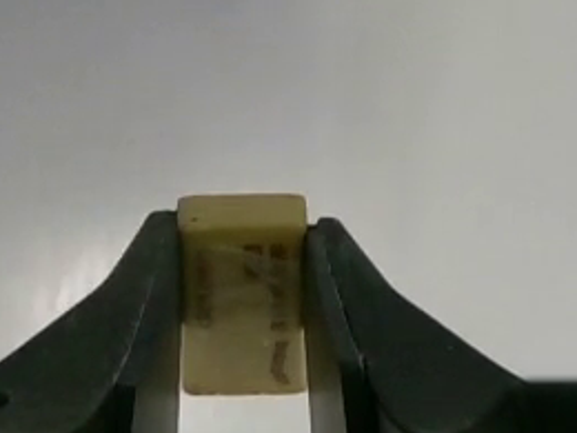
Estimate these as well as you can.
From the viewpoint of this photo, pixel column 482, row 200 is twenty-eight centimetres away.
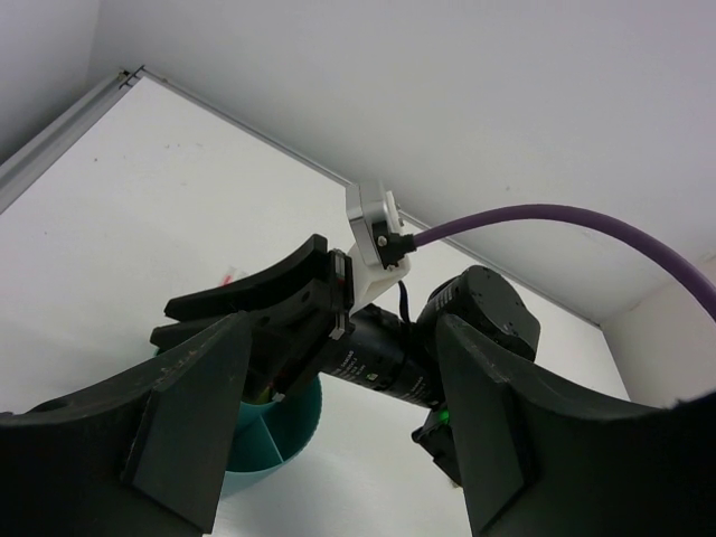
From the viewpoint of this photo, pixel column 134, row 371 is nine centimetres away.
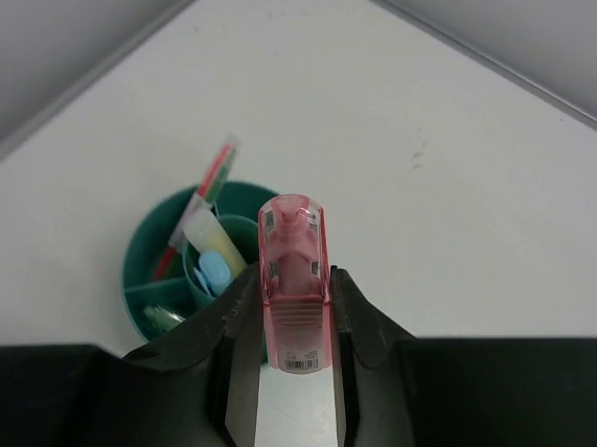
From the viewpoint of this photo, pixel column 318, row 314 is fourteen centimetres away.
